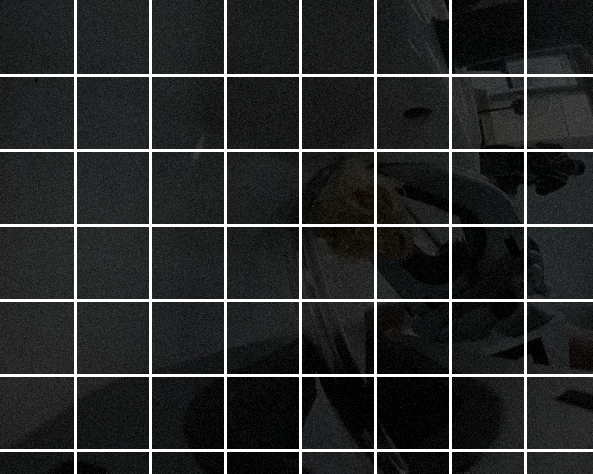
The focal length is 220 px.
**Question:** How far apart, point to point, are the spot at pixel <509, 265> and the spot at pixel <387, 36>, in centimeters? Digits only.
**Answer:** 15.6

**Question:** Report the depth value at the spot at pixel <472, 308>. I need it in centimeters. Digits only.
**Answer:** 12.3

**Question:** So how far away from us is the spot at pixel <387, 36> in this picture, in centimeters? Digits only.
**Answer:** 8.2

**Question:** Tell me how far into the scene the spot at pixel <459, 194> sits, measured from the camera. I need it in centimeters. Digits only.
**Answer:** 11.2

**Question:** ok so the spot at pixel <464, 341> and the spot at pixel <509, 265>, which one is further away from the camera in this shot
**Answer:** spot at pixel <464, 341>

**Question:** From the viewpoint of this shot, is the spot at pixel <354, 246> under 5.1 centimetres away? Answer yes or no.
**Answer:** No.

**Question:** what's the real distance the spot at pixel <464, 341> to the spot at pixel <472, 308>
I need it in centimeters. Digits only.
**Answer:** 2.7

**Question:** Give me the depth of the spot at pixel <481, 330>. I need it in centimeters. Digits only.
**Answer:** 11.9

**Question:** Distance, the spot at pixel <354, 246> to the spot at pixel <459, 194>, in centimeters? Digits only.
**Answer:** 7.3

